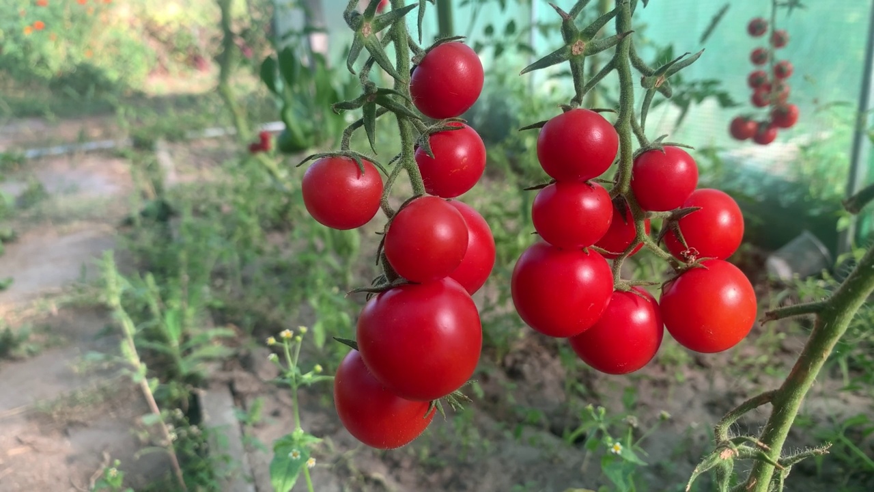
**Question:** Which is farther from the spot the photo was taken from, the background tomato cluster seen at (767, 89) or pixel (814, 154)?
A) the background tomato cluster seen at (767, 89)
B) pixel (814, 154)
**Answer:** B)

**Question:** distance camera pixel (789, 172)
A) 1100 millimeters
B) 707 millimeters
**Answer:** A)

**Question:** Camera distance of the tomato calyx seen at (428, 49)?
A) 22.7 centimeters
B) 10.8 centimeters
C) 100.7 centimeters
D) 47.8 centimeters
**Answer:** A)

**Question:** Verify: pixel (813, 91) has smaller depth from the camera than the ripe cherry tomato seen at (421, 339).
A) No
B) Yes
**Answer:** A)

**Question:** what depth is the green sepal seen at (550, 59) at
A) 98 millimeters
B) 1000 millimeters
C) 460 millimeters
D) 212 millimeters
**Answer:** D)

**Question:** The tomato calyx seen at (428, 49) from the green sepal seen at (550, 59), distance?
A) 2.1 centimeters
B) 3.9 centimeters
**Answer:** B)

